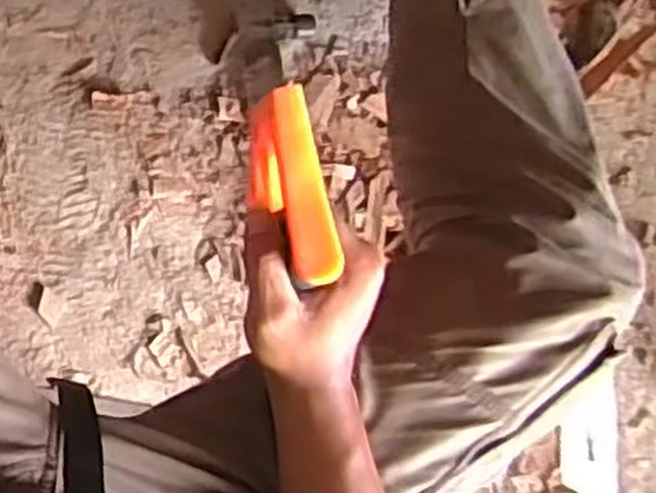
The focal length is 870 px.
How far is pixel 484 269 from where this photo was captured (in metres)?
0.648

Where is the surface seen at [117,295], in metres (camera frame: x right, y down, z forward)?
(-0.197, 0.044, 0.807)

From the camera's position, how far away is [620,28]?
3.329ft

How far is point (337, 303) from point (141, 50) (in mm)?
441

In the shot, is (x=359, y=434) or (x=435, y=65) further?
(x=435, y=65)

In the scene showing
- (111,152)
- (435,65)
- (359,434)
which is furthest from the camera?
(111,152)

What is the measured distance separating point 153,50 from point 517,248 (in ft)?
1.280

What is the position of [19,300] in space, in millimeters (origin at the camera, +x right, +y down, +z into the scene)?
(-280, 46, 763)

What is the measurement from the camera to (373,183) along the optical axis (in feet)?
2.946

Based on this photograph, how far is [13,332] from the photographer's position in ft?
2.487

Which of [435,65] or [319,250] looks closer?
[319,250]

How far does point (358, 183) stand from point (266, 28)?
0.168 metres

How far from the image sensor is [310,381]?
0.499m

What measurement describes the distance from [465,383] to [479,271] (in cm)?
9.9

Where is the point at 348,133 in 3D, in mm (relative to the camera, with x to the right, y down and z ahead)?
(10, -105, 895)

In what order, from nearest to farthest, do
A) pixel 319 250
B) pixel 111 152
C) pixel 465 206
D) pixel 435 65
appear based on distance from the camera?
pixel 319 250, pixel 465 206, pixel 435 65, pixel 111 152

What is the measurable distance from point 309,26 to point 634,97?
0.356 metres

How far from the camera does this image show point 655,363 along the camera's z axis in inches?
40.48

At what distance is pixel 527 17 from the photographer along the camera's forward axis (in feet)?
2.513

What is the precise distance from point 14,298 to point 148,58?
0.848 ft

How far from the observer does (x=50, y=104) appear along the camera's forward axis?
0.786 meters

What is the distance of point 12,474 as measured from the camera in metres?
0.440

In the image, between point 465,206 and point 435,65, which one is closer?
point 465,206
